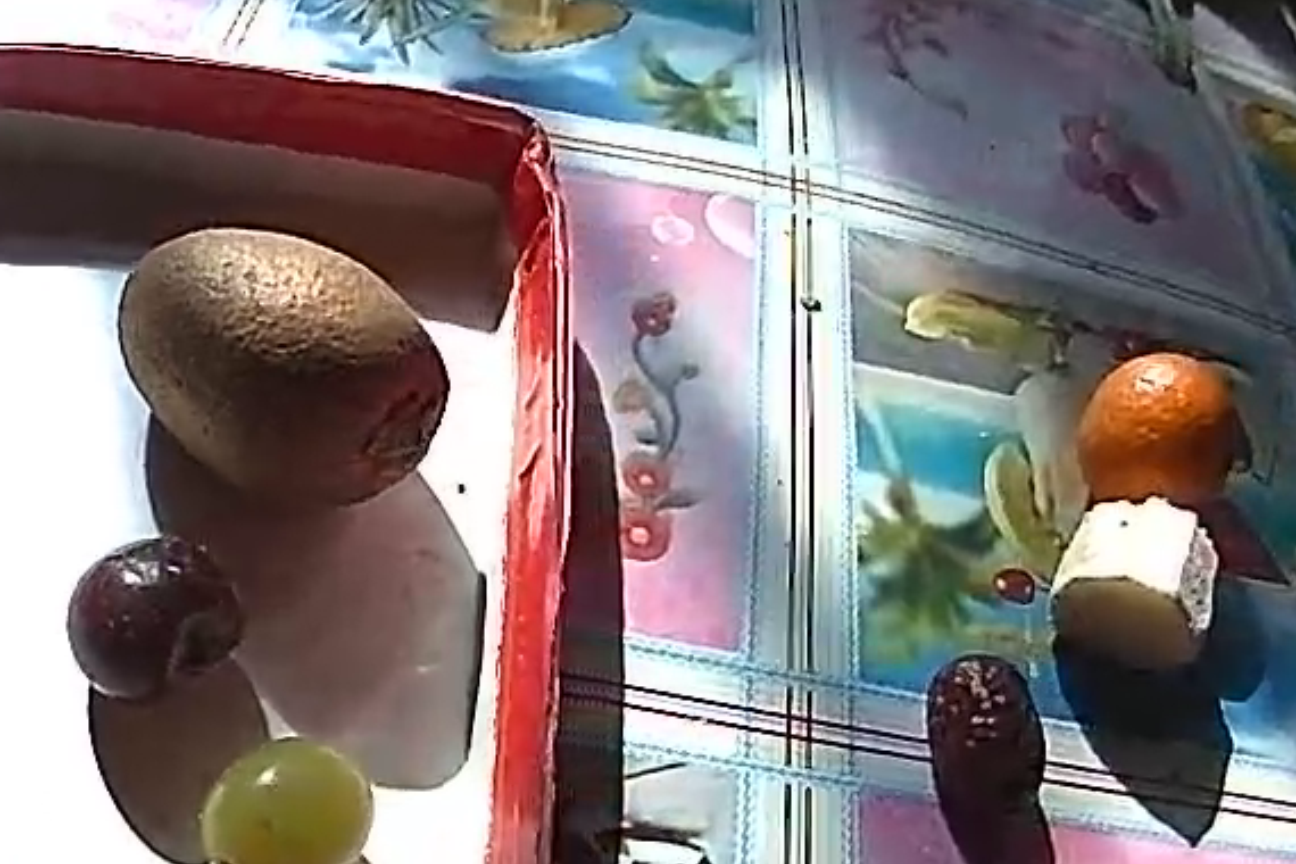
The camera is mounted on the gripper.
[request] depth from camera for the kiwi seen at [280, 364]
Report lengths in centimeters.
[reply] 22.1 cm
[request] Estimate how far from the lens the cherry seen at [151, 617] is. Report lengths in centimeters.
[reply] 21.1 cm
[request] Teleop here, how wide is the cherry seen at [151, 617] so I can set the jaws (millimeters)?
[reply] 27 mm
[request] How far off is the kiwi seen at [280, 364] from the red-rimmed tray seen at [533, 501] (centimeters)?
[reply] 4.8 cm
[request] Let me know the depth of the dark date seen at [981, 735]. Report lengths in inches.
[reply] 9.1 in
